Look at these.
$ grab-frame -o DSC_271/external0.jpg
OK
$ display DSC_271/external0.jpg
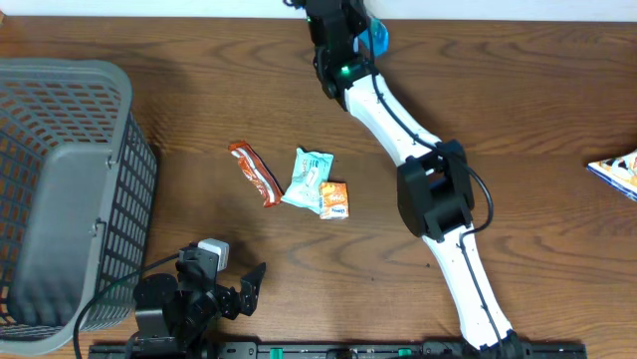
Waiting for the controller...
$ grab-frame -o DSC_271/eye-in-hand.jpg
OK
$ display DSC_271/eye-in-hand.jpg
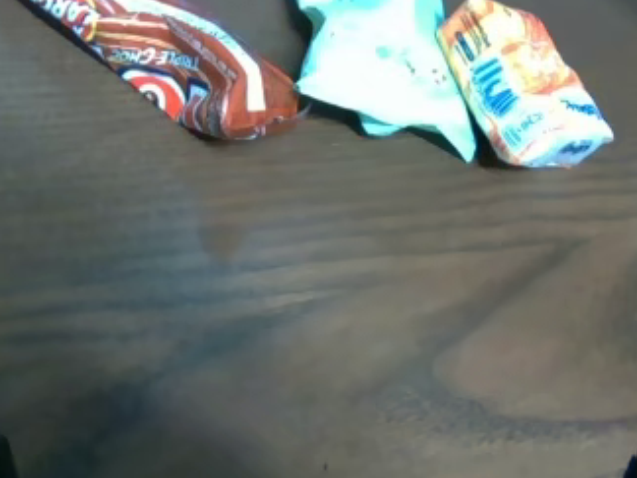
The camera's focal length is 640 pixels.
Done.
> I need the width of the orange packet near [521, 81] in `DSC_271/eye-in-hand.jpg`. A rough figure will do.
4 centimetres
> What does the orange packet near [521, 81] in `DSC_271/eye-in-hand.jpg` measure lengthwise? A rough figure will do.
8 centimetres
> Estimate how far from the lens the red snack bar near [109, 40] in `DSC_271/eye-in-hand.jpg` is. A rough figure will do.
23 centimetres
